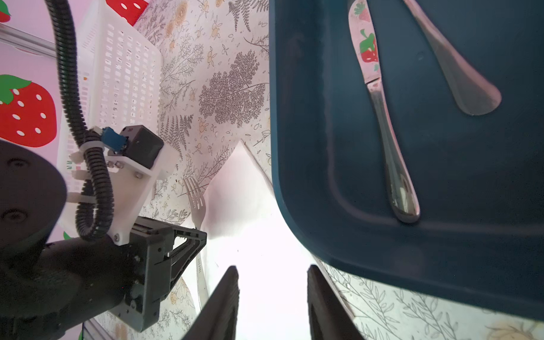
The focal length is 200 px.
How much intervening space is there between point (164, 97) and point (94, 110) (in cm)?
11.6

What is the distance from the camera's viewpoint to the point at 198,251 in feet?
0.786

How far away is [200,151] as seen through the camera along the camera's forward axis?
0.293m

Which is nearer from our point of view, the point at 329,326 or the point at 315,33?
the point at 329,326

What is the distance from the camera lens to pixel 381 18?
0.493 feet

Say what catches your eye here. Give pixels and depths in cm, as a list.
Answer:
- knife (383, 113): 14.5 cm
- blue tray (299, 144): 14.4 cm

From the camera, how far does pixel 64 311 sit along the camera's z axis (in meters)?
0.128

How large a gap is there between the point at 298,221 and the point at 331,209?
0.161 feet

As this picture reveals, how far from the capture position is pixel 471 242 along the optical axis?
0.112 metres

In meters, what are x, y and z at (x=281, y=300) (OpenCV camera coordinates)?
(0.009, 0.117, 0.195)

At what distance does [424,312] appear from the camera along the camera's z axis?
0.433ft

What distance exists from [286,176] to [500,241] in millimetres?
118

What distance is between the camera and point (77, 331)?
608mm

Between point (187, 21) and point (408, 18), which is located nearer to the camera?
point (408, 18)

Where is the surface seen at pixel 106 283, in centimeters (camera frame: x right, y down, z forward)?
(-12.0, 7.6, 14.7)

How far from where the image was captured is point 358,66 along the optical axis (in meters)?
0.159

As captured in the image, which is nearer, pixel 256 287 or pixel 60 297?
pixel 60 297

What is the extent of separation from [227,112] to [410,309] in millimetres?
252
